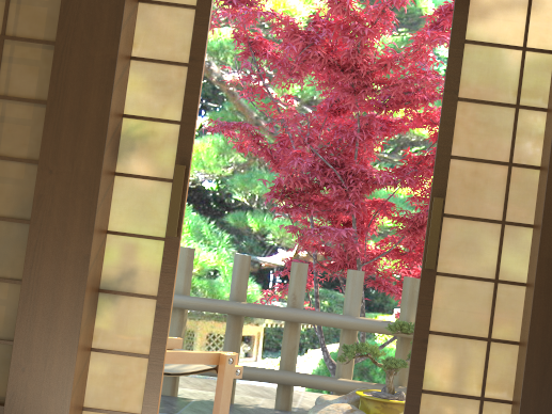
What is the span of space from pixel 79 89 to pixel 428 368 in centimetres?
184

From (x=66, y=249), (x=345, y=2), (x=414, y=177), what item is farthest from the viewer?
(x=414, y=177)

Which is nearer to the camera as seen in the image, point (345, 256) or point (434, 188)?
point (434, 188)

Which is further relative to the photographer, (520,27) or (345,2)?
(345,2)

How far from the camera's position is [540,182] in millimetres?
3868

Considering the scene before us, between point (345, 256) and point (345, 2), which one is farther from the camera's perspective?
point (345, 256)

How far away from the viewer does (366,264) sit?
279 inches

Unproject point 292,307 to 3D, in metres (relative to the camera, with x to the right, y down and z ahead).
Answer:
(0.11, 0.70, 6.57)

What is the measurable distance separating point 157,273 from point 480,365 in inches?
56.0

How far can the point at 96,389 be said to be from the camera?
4071 millimetres

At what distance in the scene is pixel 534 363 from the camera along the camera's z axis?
3703 millimetres

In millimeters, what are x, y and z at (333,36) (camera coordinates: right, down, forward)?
(395, -1160, 6467)

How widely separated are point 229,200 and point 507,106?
6351 millimetres

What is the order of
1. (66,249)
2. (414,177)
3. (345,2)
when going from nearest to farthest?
(66,249)
(345,2)
(414,177)

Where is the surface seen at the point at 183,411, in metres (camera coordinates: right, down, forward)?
(-0.59, 1.30, 6.08)

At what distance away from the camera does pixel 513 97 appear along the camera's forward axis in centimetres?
397

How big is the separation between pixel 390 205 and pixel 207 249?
122 inches

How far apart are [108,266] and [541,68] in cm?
203

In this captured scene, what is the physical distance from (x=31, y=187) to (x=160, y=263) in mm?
611

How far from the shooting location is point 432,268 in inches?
154

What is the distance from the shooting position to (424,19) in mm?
10260

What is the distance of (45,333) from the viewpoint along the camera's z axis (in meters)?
3.90

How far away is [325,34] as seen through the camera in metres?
6.81
